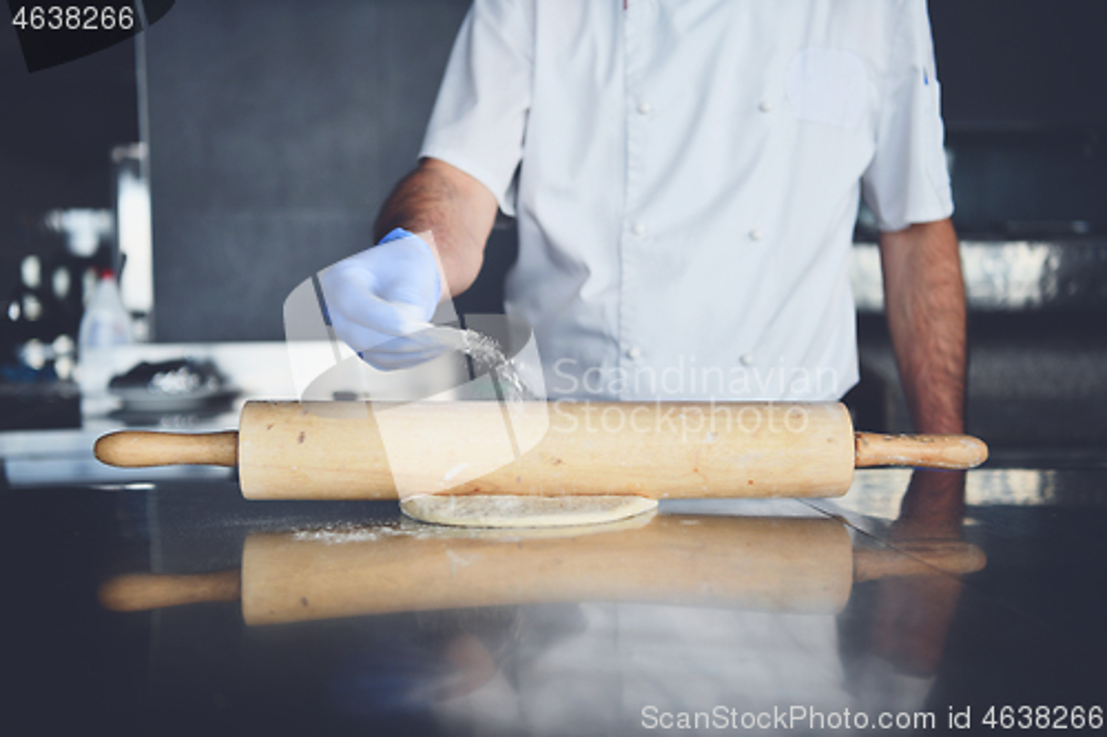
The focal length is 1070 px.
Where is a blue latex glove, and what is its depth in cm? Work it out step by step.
Pixel: (386, 302)
Edges: (386, 235), (388, 368)
Apparent size = sqrt((388 - 386)^2 + (368 - 235)^2) = 133 px
True size: about 8.5 cm
Depth = focal length * true size / apparent size = 1070 * 8.5 / 133 = 68.4 cm
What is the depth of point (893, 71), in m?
0.946
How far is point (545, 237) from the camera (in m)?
0.934
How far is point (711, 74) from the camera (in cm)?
91.1
